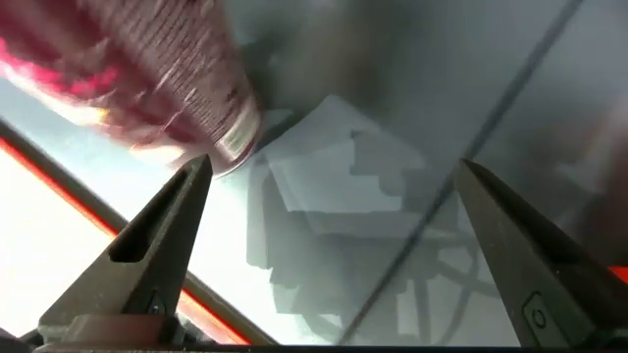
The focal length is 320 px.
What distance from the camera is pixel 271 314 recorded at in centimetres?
17.3

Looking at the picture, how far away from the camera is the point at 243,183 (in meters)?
0.19

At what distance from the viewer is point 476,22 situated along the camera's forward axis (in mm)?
217

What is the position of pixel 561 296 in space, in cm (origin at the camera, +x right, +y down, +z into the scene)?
(5.5, 2.7, 7.0)

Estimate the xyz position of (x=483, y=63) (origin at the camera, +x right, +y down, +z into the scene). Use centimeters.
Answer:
(11.1, -7.1, 21.1)

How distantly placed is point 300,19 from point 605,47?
0.20 meters

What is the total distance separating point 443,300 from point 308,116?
0.13m

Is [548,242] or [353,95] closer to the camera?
[548,242]

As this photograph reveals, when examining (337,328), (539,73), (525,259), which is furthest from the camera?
(539,73)

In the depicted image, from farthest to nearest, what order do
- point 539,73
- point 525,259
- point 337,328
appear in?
point 539,73
point 337,328
point 525,259

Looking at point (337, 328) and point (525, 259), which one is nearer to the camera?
point (525, 259)

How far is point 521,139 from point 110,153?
252 millimetres

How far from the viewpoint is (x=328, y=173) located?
0.19 metres

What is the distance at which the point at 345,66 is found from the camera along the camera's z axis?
0.678ft

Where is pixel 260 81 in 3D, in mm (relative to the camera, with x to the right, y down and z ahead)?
(-33, -57, 203)

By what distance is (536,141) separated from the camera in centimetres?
20.1

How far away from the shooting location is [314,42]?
21.0 centimetres

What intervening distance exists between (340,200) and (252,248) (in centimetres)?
5.6

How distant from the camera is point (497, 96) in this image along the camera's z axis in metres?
0.21

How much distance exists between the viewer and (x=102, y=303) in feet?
0.22

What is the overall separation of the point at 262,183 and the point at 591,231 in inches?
7.72

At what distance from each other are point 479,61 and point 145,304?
8.93 inches
